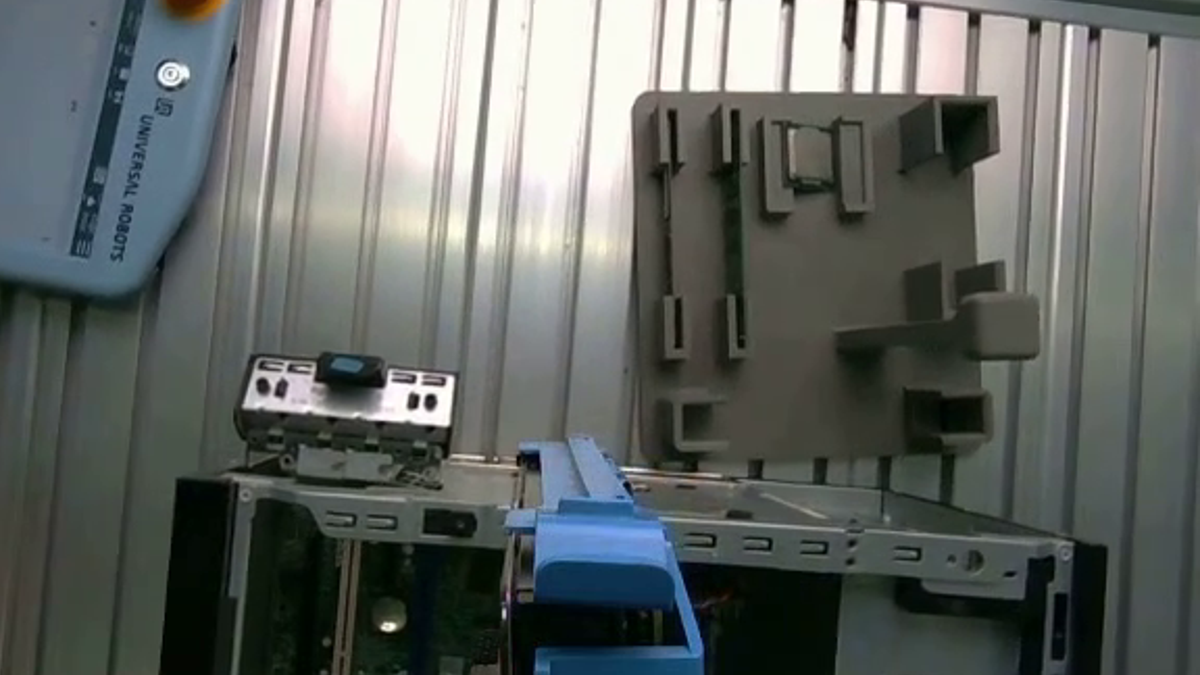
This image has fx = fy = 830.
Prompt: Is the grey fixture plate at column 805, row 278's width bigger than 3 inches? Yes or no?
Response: yes

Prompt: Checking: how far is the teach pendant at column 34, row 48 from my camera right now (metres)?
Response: It's 0.440 metres away.

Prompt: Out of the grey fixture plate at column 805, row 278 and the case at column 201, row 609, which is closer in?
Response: The case is the nearer one.

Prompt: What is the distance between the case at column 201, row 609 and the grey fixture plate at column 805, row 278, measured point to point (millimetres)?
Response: approx 366 millimetres

